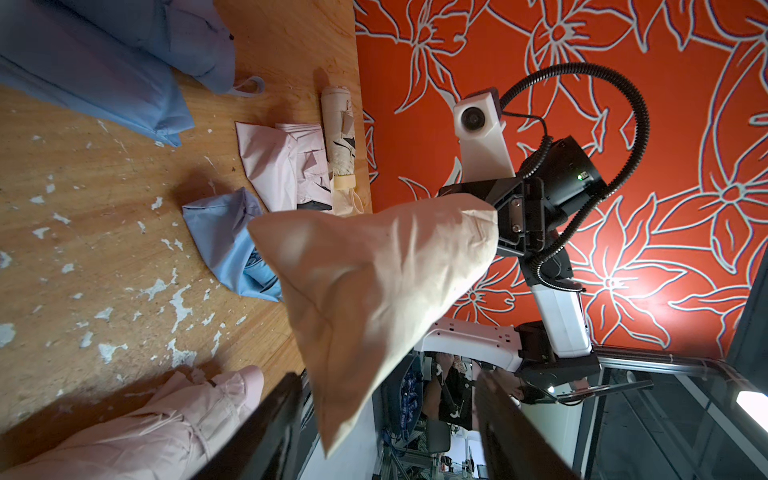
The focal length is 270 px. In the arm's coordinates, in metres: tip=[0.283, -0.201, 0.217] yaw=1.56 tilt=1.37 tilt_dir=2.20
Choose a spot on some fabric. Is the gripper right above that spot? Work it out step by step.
Fabric: at (217, 217)
Where the gripper would land: (22, 349)
Gap right in the picture: about 0.083 m
Gap up in the picture: about 0.082 m
Picture right, in the arm's axes = (cos(yaw), sin(yaw)) = (cos(1.56), sin(1.56)) = (0.011, 1.000)
Picture up, in the arm's axes = (-sin(yaw), cos(yaw)) = (-1.000, 0.011)
Move = gap right * picture right + gap up * picture up = 0.083 * (0.011, 1.000) + 0.082 * (-1.000, 0.011) = (-0.081, 0.084) m
Goal = tip + move = (0.283, -0.201) + (-0.081, 0.084) = (0.202, -0.117) m
Distance to move = sqrt((-0.081)^2 + 0.084^2) = 0.117 m
Lined up (within 0.02 m)? 0.117 >= 0.02, so no
